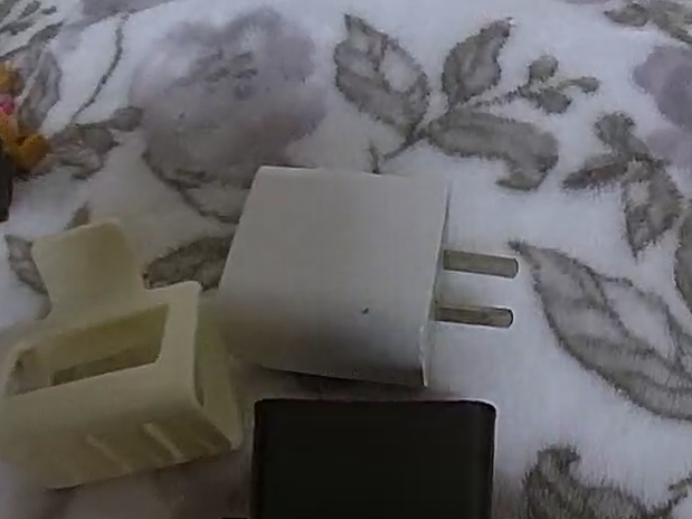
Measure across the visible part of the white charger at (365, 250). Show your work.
Actual span ~ 4.3 cm
Edge pixels: (350, 382), (375, 174)
Span in the image = sqrt((375 - 350)**2 + (382 - 174)**2) = 209 px
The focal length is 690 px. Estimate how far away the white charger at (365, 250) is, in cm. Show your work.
Depth = focal length * actual span / span in the image = 690 * 4.3 / 209 = 14.2 cm
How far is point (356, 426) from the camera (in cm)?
10.7
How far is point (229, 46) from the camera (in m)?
0.200
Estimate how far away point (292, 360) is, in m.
0.138
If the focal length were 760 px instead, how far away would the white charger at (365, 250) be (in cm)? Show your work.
Depth = focal length * actual span / span in the image = 760 * 4.3 / 209 = 15.6 cm
